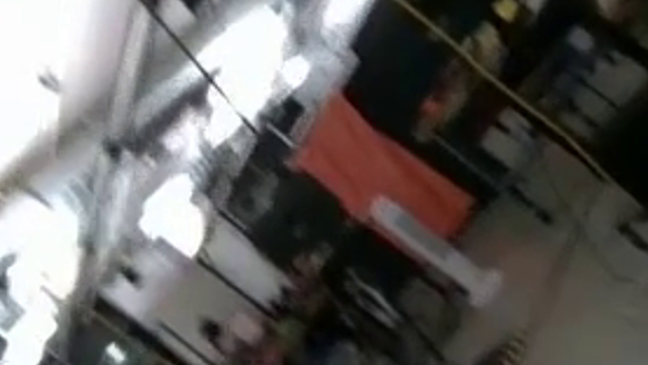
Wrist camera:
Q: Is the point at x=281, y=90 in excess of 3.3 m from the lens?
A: yes
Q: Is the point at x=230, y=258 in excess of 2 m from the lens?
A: yes
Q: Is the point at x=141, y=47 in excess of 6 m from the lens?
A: no
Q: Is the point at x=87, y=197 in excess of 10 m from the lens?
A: no
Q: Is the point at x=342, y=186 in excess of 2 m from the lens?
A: yes
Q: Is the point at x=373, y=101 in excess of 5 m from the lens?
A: no
